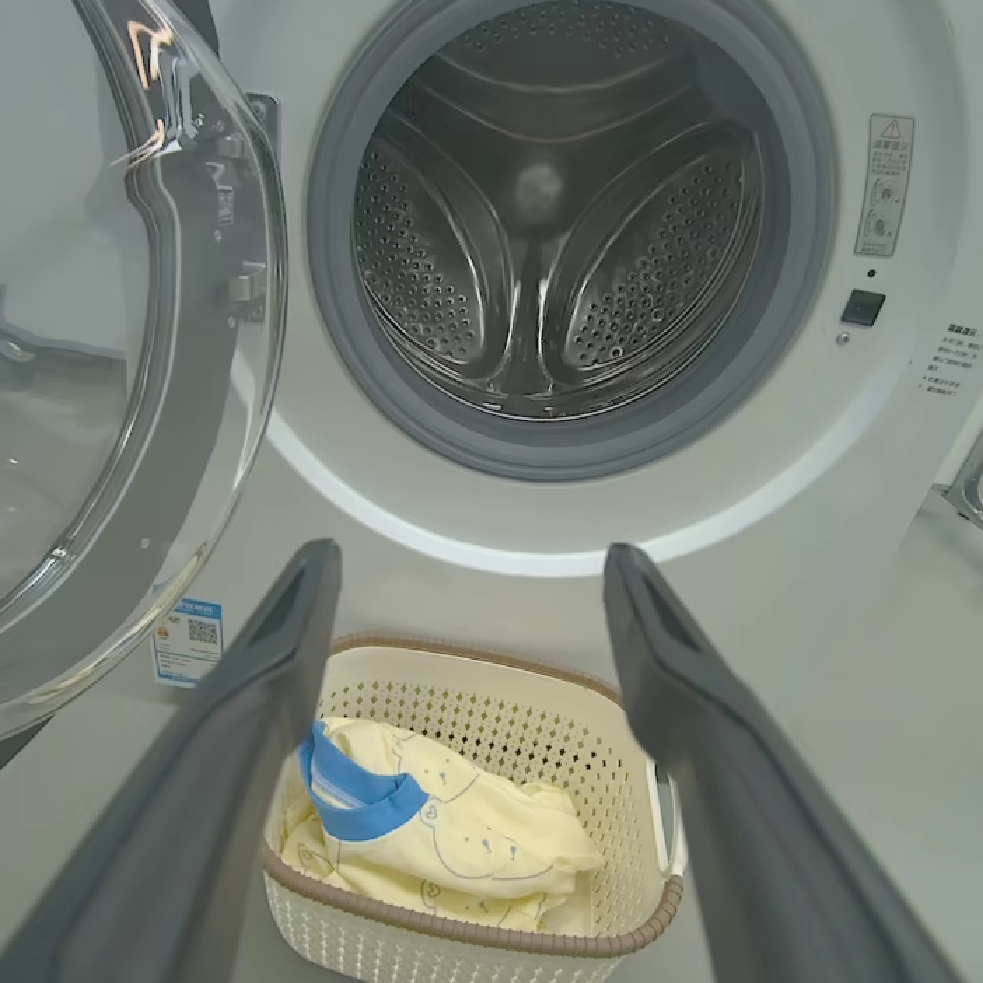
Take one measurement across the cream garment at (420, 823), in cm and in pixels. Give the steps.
Actual size ≈ 20.2 cm
Edges: (308, 789), (583, 872)
Size in the image = √((583 - 308)² + (872 - 789)²) = 287 px
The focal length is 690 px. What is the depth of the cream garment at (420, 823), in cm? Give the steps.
Depth = focal length · actual size / size in the image = 690 · 20.2 / 287 = 48.6 cm
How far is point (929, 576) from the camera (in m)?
1.042
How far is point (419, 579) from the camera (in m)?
0.537
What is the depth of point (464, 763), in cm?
51.6
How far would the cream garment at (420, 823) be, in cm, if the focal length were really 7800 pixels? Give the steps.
Depth = focal length · actual size / size in the image = 7800 · 20.2 / 287 = 549.0 cm
